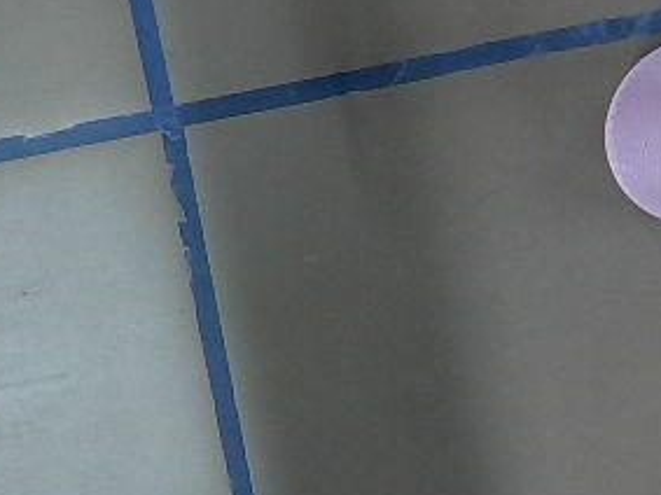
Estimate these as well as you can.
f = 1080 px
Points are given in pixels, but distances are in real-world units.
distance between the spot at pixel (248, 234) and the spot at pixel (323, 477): 11.8 centimeters
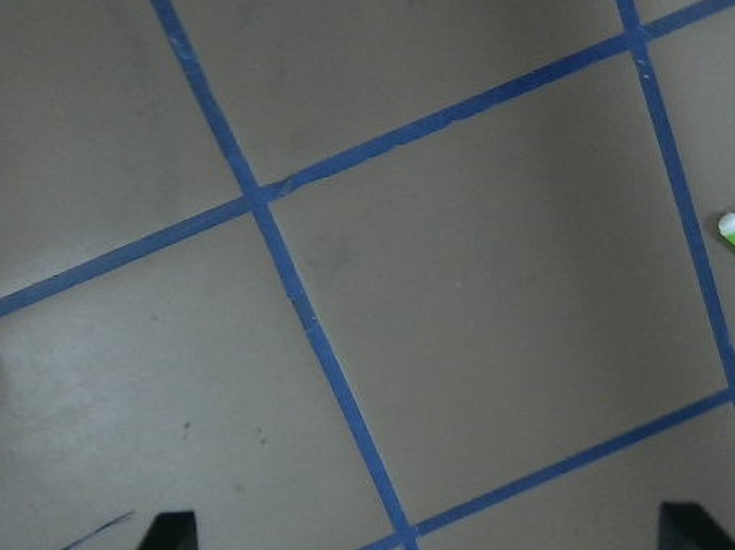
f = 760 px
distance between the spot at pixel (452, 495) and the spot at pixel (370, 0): 31.1 centimeters
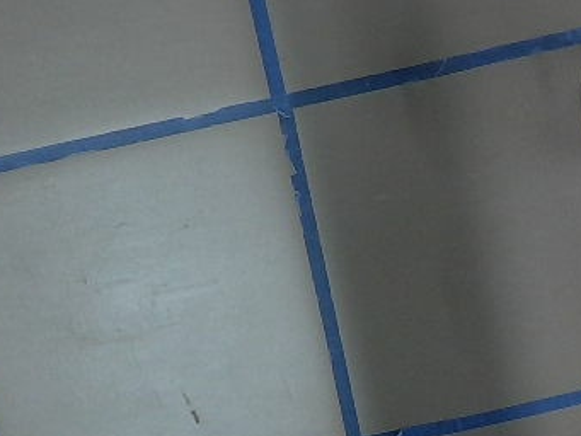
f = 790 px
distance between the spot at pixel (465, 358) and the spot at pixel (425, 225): 9.7 centimeters
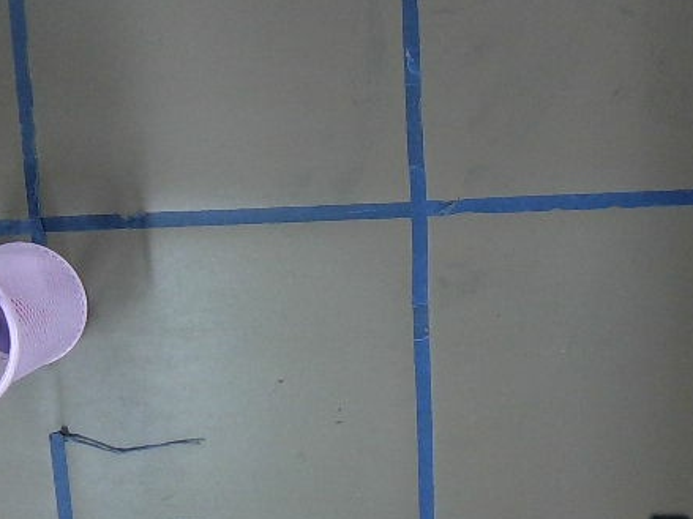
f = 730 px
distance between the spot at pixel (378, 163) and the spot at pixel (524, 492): 24.0 centimeters
